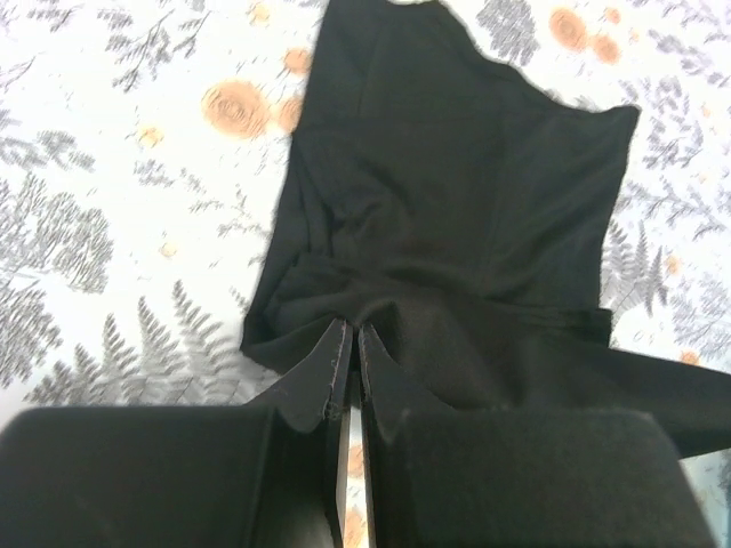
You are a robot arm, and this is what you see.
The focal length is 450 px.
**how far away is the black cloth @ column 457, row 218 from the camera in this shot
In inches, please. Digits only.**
11.7

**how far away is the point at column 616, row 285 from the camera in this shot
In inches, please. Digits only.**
13.5

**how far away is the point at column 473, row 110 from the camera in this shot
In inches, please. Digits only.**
12.5

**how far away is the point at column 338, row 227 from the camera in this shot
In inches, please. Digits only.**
10.9

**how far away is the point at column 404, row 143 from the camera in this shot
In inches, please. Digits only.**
11.7

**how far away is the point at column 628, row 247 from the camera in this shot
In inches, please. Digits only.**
13.9

